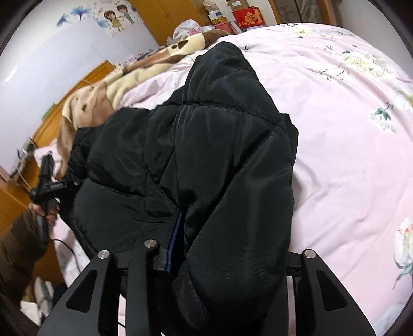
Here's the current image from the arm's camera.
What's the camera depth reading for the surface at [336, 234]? 0.116 meters
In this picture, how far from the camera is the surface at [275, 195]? 0.073 meters
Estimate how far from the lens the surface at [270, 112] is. 0.086 meters
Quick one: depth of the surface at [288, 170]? 0.078 meters
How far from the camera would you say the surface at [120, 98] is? 0.675 meters
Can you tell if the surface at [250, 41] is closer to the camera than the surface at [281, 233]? Nope
